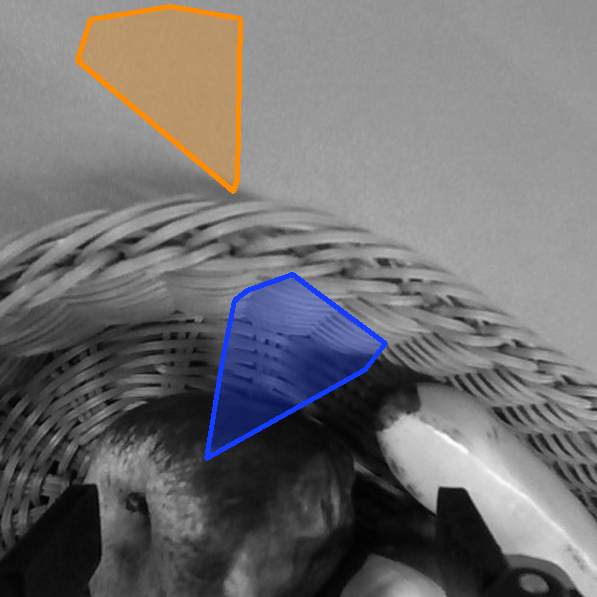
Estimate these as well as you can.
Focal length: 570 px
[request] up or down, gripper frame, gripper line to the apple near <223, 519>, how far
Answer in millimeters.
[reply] up: 12 millimeters
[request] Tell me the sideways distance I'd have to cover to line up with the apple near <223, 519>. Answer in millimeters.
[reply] left: 9 millimeters
